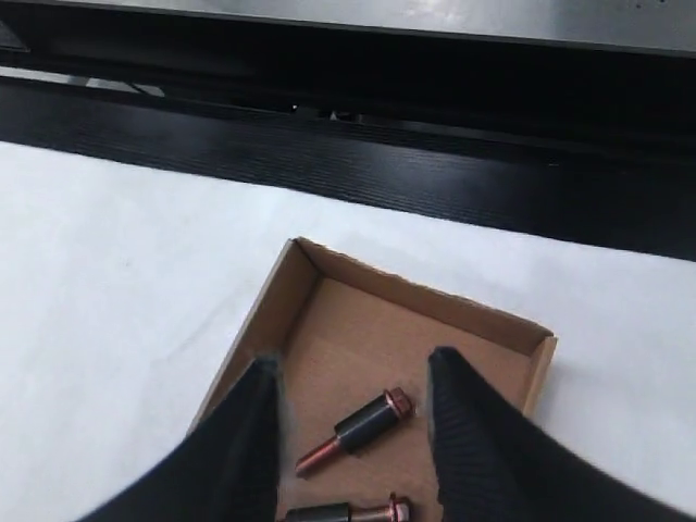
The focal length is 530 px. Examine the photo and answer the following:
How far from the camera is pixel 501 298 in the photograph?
1.020 feet

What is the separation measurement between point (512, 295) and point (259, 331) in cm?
14.7

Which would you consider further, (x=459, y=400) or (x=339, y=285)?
(x=339, y=285)

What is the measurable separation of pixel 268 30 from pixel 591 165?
0.231 m

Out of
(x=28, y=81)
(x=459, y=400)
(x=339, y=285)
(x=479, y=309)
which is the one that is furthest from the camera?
(x=28, y=81)

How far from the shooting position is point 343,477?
28.6 centimetres

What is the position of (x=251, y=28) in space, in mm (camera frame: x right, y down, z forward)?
(-69, -145, 370)

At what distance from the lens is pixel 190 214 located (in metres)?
0.373

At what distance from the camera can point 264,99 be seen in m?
0.412

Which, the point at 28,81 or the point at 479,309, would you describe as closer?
the point at 479,309

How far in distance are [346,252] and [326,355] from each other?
0.066 meters

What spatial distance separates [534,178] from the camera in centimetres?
34.1

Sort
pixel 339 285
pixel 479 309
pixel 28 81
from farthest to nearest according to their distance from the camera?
1. pixel 28 81
2. pixel 339 285
3. pixel 479 309

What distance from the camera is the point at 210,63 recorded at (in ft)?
1.363

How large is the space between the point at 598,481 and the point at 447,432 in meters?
0.038

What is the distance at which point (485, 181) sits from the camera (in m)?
0.346

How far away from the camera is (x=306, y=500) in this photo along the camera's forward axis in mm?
283

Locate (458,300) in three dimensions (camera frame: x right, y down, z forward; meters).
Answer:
(0.054, 0.032, 0.270)

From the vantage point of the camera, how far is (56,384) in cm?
33.9

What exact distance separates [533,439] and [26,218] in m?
0.416

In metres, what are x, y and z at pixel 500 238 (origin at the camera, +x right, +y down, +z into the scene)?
(0.091, 0.000, 0.327)

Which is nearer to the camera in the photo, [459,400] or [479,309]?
[459,400]

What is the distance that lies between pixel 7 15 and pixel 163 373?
335 mm
